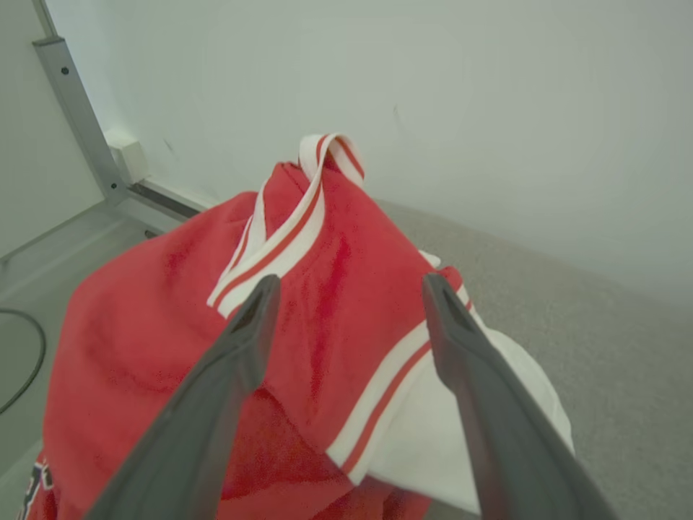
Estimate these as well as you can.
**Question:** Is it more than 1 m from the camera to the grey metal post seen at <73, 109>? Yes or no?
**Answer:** no

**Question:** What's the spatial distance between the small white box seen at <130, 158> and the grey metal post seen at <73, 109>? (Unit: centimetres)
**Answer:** 12.4 cm

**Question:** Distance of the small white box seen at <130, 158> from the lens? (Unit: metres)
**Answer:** 0.691 m

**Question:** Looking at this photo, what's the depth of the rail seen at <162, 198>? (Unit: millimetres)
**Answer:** 736 mm

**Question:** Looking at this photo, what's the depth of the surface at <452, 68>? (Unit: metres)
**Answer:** 0.388 m

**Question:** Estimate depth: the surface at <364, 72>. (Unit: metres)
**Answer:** 0.433 m

